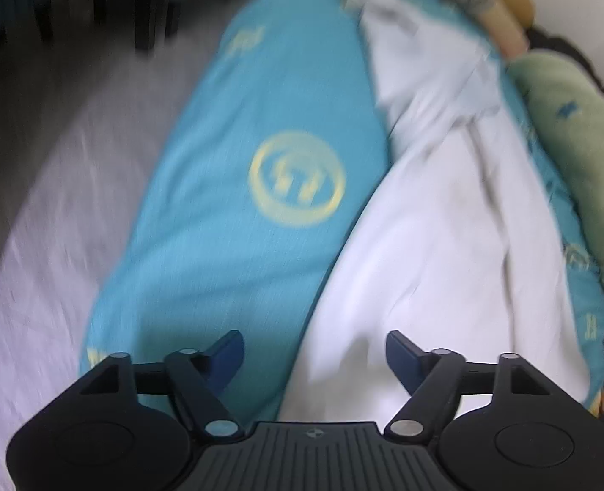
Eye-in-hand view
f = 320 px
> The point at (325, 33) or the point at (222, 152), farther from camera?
point at (325, 33)
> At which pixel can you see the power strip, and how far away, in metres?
no power strip in this image
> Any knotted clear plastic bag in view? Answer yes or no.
no
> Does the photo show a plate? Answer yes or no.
no
